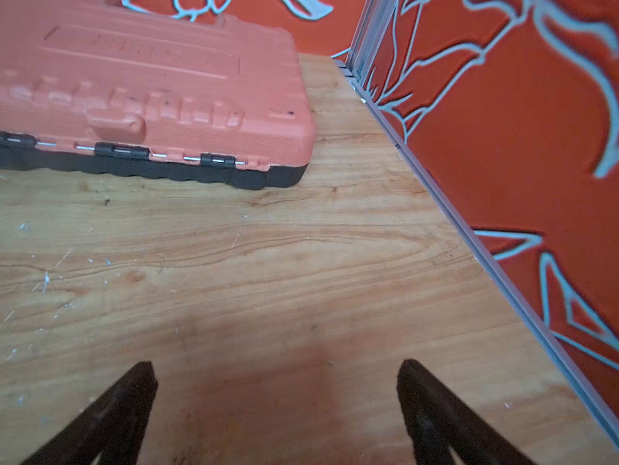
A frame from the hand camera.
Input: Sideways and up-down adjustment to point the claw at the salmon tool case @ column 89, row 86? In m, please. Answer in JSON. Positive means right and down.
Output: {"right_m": -0.124, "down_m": -0.089}
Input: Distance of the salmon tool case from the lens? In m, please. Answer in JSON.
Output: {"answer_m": 0.170}
